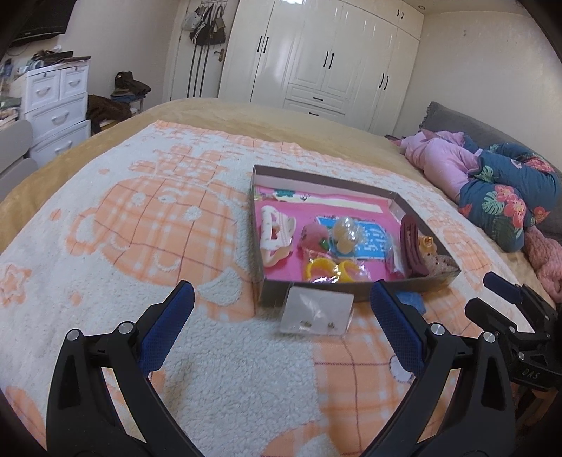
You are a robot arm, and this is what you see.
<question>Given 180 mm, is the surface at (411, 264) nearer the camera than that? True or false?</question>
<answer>false</answer>
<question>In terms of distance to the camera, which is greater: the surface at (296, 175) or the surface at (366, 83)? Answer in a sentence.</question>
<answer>I'd go with the surface at (366, 83).</answer>
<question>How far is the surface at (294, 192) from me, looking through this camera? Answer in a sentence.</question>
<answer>The depth is 368 mm.</answer>
